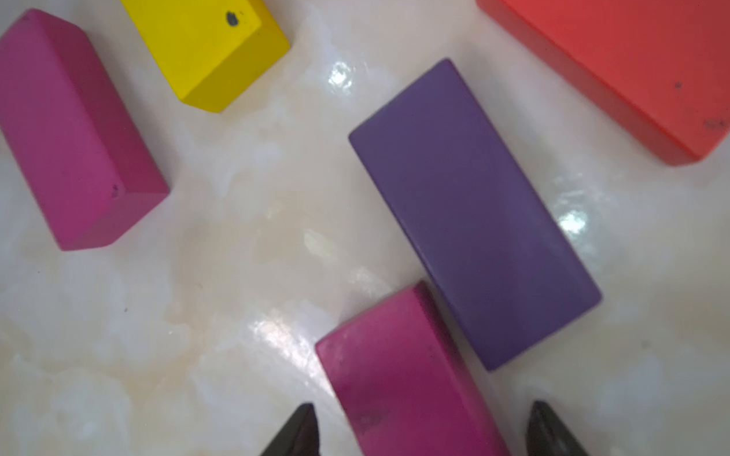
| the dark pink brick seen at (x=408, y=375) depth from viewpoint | 3.3 inches |
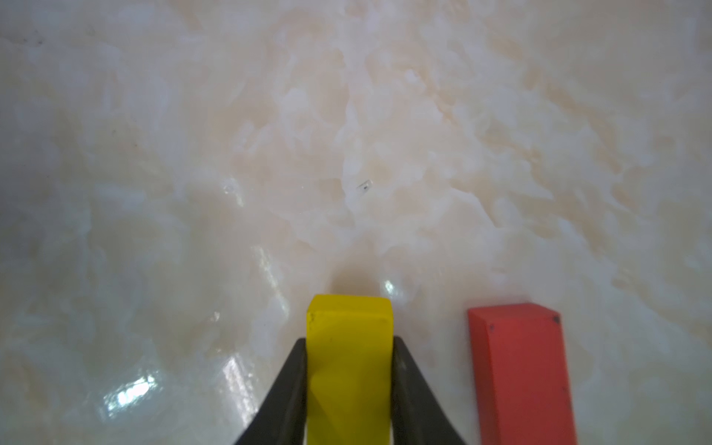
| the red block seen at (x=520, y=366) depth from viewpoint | 3.7 inches |
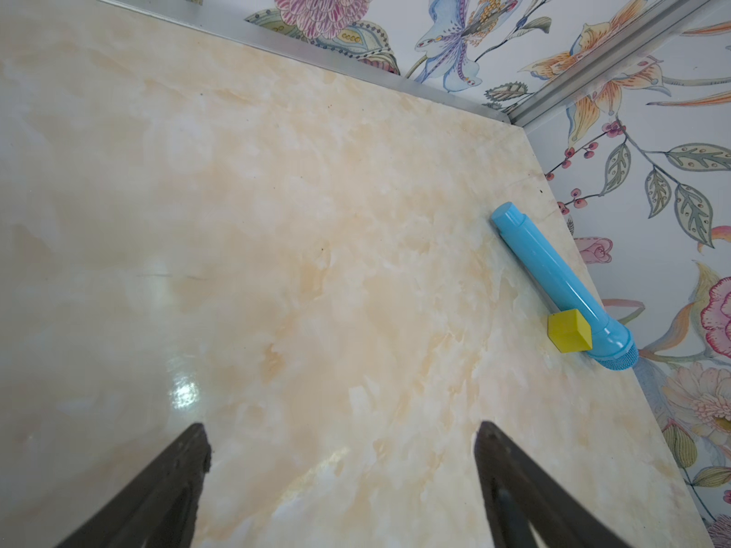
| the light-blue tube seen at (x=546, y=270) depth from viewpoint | 13.6 inches |
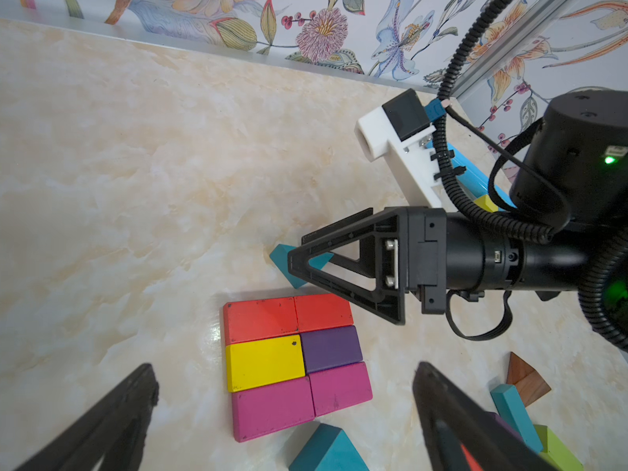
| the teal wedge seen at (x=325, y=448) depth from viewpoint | 7.5 inches |
